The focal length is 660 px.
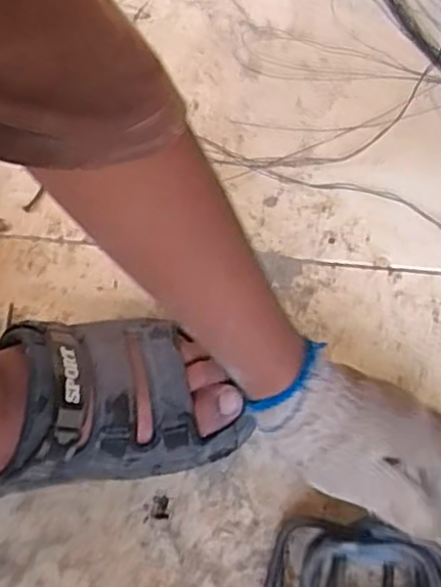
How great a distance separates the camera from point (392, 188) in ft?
1.988

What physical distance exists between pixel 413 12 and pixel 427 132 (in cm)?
18.7

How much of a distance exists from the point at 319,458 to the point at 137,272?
146 millimetres

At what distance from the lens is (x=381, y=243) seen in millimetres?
584

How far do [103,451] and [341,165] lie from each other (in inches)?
13.44

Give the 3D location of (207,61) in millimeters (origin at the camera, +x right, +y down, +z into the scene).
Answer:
(-15, -263, 722)

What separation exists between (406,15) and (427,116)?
161mm

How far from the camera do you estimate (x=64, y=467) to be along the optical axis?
18.58 inches

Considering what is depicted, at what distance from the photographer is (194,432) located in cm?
47.9

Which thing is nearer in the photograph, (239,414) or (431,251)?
(239,414)

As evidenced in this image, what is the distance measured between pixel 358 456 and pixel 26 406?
213mm

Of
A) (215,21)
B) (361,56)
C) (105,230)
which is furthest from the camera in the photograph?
(215,21)

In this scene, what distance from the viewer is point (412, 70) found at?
671mm

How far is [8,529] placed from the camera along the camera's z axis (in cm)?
49.5

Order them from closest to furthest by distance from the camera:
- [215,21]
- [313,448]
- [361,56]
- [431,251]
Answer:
1. [313,448]
2. [431,251]
3. [361,56]
4. [215,21]

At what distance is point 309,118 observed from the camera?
66.3cm

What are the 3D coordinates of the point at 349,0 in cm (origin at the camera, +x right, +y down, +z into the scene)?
(15.4, -35.1, 73.9)

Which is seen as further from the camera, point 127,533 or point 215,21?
point 215,21

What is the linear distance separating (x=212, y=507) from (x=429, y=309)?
23.5 cm

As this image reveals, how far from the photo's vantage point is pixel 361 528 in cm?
44.3

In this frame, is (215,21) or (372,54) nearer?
(372,54)

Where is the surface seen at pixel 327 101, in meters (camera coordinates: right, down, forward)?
(0.114, -0.204, 0.670)

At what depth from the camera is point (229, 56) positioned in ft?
2.346
